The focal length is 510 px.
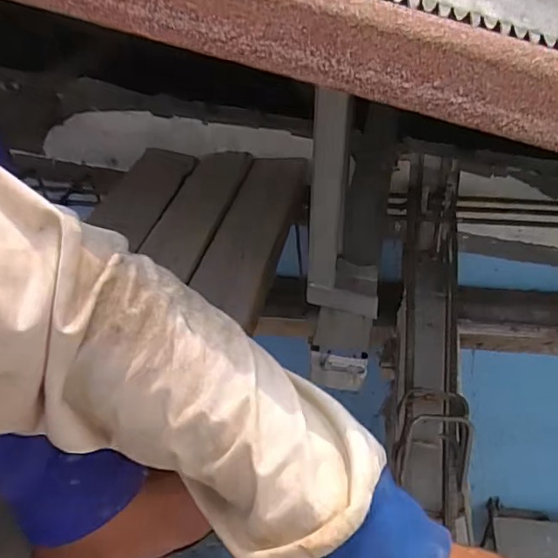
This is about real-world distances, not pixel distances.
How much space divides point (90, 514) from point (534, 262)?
1.01 meters

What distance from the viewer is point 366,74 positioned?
261 millimetres

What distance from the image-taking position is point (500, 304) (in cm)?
113.2

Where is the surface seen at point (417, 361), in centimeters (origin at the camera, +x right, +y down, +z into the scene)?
(24.9, 14.6, 88.8)

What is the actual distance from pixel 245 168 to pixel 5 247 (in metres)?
0.84

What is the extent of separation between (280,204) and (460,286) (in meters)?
0.54

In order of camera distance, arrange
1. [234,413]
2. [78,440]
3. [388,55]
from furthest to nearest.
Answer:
[78,440] → [234,413] → [388,55]

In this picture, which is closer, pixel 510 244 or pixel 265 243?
pixel 265 243

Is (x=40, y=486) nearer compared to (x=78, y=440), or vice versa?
(x=78, y=440)

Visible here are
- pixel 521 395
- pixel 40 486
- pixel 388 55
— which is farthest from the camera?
pixel 521 395

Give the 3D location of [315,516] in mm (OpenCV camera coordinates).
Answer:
(20, 121, 268)

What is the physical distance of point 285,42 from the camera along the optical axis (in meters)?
0.26

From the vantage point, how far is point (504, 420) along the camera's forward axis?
1.72m

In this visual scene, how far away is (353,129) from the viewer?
1.08 m

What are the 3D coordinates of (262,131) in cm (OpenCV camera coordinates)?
(-3.0, -30.8, 105.0)

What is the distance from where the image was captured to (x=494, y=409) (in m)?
1.71

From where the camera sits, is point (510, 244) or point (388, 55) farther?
point (510, 244)

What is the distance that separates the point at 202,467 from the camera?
29.0cm

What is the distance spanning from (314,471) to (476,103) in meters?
0.21

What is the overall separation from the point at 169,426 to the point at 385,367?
0.92 meters

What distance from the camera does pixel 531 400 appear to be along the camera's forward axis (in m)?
1.65

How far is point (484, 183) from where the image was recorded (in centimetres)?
99.8

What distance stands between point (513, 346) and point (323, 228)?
617 mm
